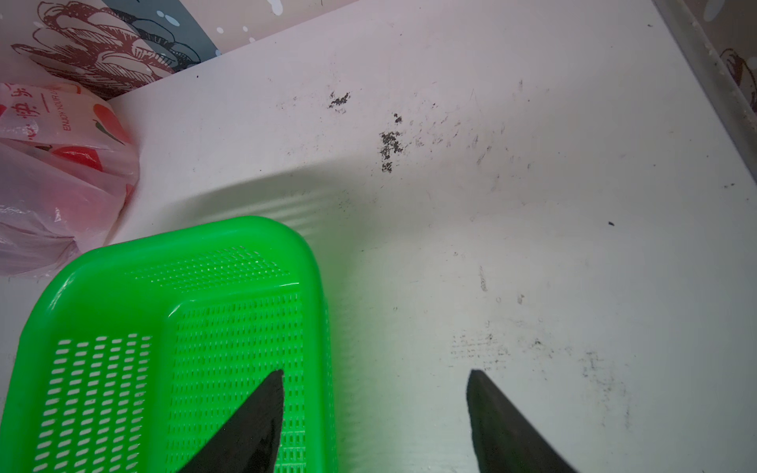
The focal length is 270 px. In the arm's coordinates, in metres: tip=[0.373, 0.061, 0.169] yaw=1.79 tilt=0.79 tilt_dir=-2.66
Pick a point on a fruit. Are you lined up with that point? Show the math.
Fruit: at (78, 201)
Where the gripper would land if it went straight down: (421, 346)
Offset right in the picture ≈ -0.398 m
Offset up in the picture ≈ 0.144 m
Picture right, in the arm's axes = (cos(yaw), sin(yaw)) = (cos(1.79), sin(1.79)) = (-0.217, 0.976)
Picture up, in the arm's axes = (-sin(yaw), cos(yaw)) = (-0.976, -0.217)
Move = offset right * picture right + offset up * picture up = -0.398 * (-0.217, 0.976) + 0.144 * (-0.976, -0.217) = (-0.054, -0.420) m
Target = tip + move = (0.373, 0.061) + (-0.054, -0.420) = (0.319, -0.359) m
Distance to move = sqrt((-0.054)^2 + (-0.420)^2) = 0.423 m
Lined up (within 0.02 m)? 0.423 >= 0.02, so no
